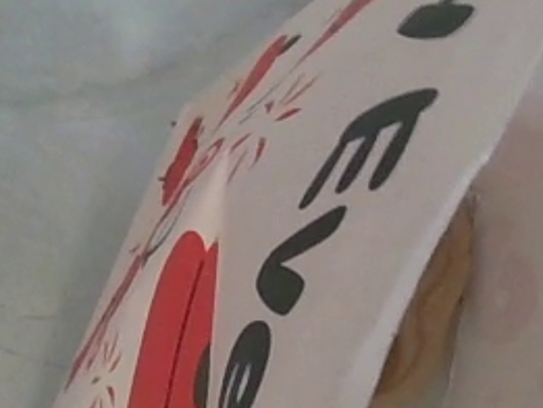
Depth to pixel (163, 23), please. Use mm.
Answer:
434
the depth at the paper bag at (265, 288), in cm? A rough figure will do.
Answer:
7
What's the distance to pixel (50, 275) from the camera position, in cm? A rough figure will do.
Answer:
35
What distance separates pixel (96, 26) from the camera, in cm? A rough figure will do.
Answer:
42
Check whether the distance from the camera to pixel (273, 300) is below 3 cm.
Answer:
No
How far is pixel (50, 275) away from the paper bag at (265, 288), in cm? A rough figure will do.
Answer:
30
